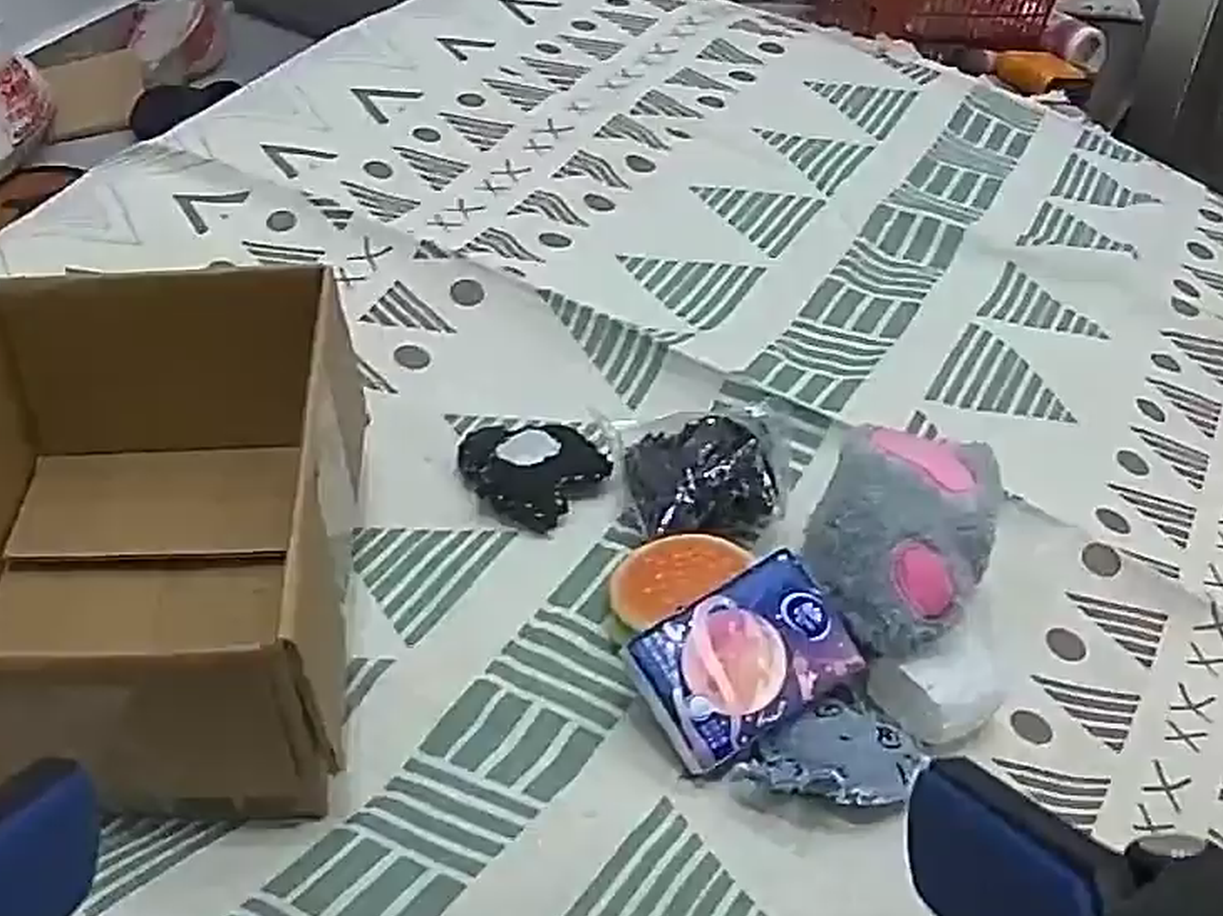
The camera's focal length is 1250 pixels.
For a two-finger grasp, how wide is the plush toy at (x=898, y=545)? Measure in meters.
Just about 0.063 m.

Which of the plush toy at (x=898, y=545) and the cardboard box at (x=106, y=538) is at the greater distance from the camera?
Probably the cardboard box.

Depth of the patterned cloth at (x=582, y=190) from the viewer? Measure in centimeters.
The patterned cloth at (x=582, y=190) sits about 68.6 cm away.

